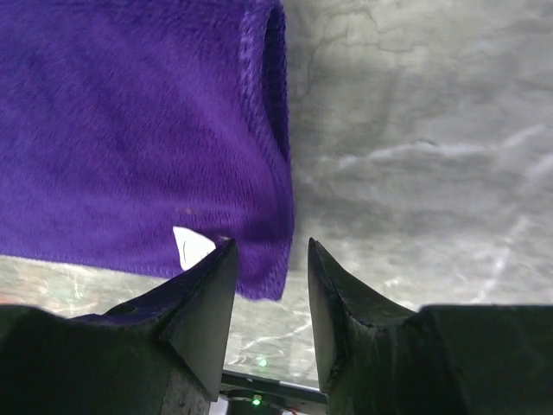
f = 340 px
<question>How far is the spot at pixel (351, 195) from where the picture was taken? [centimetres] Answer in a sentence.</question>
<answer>The spot at pixel (351, 195) appears at a camera distance of 13.5 cm.</answer>
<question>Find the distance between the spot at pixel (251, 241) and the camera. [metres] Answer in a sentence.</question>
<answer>In camera coordinates, the spot at pixel (251, 241) has a depth of 0.156 m.</answer>
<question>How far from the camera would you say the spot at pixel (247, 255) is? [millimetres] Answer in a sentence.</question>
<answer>The spot at pixel (247, 255) is at a depth of 164 mm.</answer>
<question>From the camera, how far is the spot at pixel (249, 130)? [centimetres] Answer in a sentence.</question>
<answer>The spot at pixel (249, 130) is at a depth of 10.4 cm.</answer>
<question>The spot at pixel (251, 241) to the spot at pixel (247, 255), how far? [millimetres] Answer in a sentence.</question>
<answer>The spot at pixel (247, 255) lies at a distance from the spot at pixel (251, 241) of about 11 mm.</answer>
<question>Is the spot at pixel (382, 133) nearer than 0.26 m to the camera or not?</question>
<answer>yes</answer>
